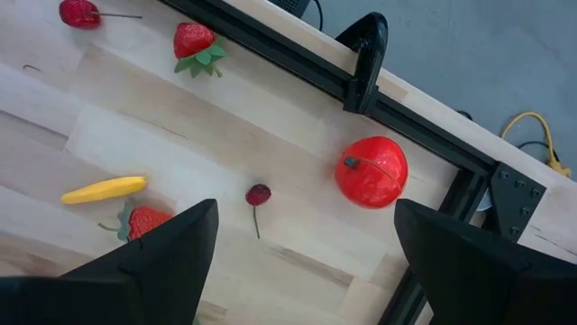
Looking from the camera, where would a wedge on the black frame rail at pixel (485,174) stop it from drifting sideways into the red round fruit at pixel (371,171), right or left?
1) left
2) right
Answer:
1) left
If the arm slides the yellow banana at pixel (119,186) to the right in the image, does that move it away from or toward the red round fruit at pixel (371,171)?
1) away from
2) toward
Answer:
2) toward
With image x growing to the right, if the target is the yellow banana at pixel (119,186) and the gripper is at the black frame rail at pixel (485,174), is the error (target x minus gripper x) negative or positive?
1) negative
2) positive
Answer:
1) negative
